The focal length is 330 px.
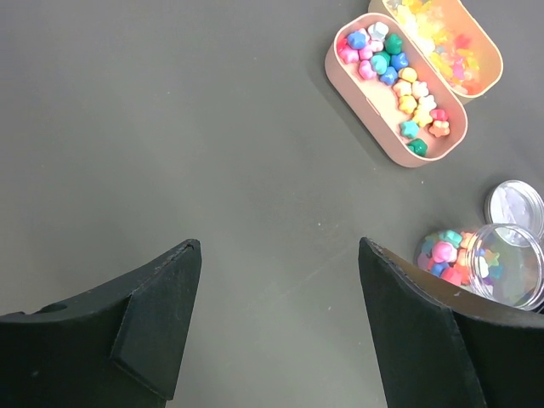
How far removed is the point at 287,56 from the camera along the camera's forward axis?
16.01 inches

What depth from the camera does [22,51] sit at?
34.5 centimetres

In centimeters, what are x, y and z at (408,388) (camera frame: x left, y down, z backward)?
(-3.7, 5.1, -9.1)

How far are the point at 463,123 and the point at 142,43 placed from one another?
386 millimetres

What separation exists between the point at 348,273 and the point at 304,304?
62 millimetres

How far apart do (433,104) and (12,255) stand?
19.39 inches

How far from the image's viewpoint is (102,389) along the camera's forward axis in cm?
7.1

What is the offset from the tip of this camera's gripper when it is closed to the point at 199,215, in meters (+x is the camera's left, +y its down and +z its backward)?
(0.083, -0.008, -0.205)

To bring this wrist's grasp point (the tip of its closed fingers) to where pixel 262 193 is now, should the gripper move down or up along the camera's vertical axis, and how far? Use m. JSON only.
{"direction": "up", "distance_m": 0.032}

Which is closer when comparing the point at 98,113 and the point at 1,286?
the point at 1,286

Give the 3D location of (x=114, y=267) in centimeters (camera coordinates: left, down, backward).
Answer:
(16.1, 6.2, -32.8)

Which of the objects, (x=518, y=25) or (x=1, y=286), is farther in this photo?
(x=518, y=25)

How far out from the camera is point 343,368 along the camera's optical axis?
0.358 meters

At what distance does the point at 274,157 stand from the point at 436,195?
0.692ft

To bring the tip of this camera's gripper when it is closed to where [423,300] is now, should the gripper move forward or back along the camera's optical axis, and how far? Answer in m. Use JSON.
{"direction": "back", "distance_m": 0.068}

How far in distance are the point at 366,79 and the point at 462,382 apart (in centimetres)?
40.1

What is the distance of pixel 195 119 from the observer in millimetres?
370

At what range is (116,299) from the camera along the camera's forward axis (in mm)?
81

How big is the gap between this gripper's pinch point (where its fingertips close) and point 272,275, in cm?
21.8

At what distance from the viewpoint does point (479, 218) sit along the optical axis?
16.71 inches

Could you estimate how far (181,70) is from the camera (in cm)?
37.6

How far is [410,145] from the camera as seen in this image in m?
0.405

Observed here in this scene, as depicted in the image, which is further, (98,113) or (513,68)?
(513,68)

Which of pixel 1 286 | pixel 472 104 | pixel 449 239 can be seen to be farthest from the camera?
pixel 472 104

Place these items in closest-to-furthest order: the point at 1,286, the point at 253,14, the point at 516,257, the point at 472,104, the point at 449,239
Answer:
1. the point at 1,286
2. the point at 516,257
3. the point at 449,239
4. the point at 253,14
5. the point at 472,104

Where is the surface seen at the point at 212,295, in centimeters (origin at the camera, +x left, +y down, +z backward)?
(6.6, 9.4, -34.3)

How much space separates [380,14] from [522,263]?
32.0cm
